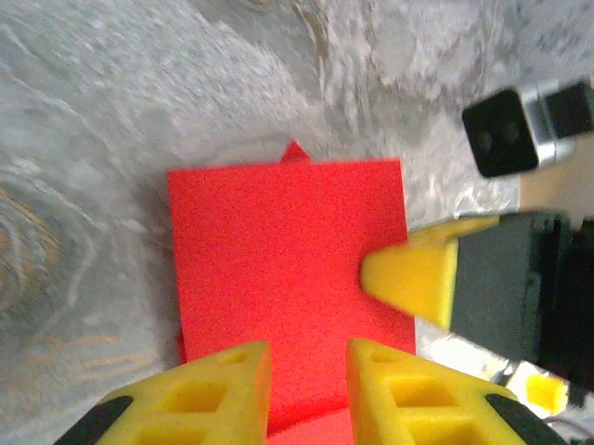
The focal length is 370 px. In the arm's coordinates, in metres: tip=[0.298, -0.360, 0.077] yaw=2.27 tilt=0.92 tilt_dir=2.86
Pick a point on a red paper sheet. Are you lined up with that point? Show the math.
Red paper sheet: pixel (273, 238)
Spot straight below the gripper: (202, 324)
Offset right in the picture ≈ 0.024 m
Offset up in the picture ≈ 0.030 m
Picture right, in the arm's axes = (cos(yaw), sin(yaw)) = (cos(2.27), sin(2.27)) = (-0.644, 0.765)
Picture up, in the arm's axes = (-sin(yaw), cos(yaw)) = (-0.765, -0.644)
Move = offset right × picture right + offset up × picture up = 0.024 × (-0.644, 0.765) + 0.030 × (-0.765, -0.644) = (-0.038, -0.001) m
Target = tip + move = (0.298, -0.360) + (-0.038, -0.001) = (0.260, -0.361) m
Length of the move = √((-0.038)² + (-0.001)²) = 0.038 m
Lined up (within 0.02 m)? 0.038 ≥ 0.02, so no
